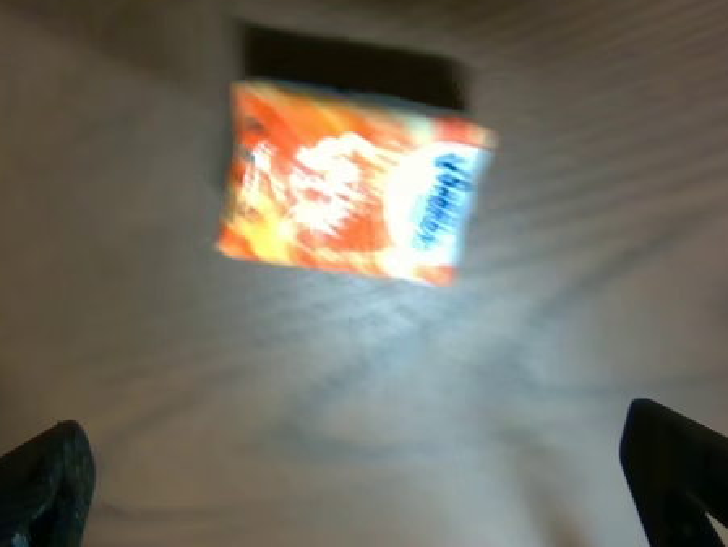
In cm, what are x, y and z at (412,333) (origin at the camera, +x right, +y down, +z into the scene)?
(1.9, 2.4, 21.0)

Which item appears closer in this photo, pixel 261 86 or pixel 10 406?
pixel 261 86

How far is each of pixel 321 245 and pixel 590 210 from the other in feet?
0.32

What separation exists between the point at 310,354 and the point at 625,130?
140 millimetres

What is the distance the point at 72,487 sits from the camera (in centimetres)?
8.7

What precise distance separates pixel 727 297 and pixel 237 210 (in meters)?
0.19

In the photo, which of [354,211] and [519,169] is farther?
[519,169]

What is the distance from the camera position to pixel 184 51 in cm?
16.3

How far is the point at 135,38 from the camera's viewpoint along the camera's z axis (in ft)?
0.53

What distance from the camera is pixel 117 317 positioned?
20.4 cm

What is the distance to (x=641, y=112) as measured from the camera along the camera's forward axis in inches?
6.89

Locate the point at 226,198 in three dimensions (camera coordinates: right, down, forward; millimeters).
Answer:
(-49, -26, 184)

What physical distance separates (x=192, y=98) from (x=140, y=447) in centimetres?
15.7

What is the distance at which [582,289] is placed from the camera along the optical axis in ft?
0.67

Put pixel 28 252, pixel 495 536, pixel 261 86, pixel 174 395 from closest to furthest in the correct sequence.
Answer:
pixel 261 86 → pixel 28 252 → pixel 174 395 → pixel 495 536

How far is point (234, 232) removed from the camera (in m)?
0.16

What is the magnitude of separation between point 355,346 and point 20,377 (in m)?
0.14

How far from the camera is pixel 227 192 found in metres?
0.18

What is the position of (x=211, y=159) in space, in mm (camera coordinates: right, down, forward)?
(-52, -39, 178)

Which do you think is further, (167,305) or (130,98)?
(167,305)

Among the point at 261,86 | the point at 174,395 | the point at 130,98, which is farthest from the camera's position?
the point at 174,395

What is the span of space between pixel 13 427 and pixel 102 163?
135mm

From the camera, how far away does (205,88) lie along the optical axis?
0.17m
